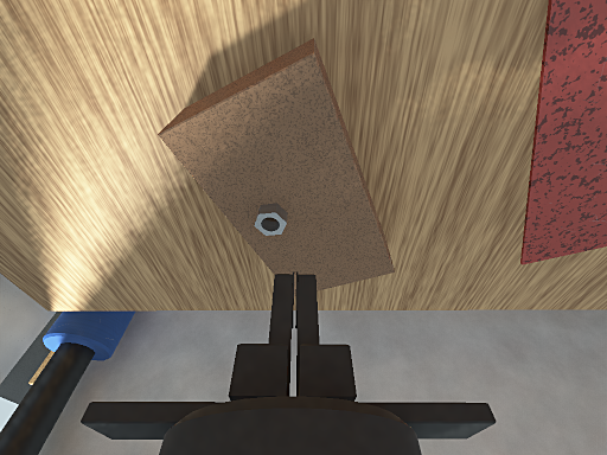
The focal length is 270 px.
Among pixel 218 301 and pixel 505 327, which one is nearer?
pixel 218 301

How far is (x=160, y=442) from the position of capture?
1.116ft

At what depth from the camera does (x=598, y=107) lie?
17.4 cm

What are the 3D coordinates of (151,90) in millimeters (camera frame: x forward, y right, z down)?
(177, -99, -89)

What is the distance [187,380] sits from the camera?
39.2 cm

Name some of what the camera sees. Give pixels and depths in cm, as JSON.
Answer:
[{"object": "box", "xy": [286, 167], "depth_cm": 16.3}, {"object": "nut", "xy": [270, 225], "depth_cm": 18.9}]

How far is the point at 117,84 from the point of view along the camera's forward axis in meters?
0.17

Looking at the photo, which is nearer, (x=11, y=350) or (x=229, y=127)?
(x=229, y=127)

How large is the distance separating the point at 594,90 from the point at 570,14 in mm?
53

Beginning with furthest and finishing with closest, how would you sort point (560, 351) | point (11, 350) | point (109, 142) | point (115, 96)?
point (560, 351), point (11, 350), point (109, 142), point (115, 96)

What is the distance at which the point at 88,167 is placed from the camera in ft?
0.71

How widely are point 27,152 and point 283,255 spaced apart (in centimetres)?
21.2

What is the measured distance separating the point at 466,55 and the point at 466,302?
27.5 centimetres

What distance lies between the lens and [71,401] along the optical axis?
0.38m

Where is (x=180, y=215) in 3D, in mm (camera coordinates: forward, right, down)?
(248, -111, -11)

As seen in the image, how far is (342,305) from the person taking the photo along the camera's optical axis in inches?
13.39

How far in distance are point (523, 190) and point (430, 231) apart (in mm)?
76

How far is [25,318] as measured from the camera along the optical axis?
341 mm
